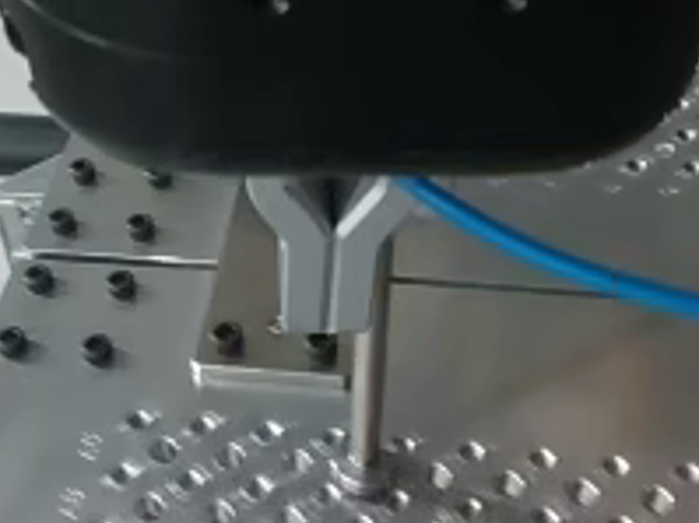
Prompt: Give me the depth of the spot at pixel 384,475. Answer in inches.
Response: 12.3 in.

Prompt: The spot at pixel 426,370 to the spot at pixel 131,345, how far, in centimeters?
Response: 9.7 cm.

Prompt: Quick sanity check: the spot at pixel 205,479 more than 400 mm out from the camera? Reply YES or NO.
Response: NO.

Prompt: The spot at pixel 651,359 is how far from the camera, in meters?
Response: 0.350 m.

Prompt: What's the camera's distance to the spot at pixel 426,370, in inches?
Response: 13.6 in.

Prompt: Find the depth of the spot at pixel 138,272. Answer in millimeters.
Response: 375 mm.

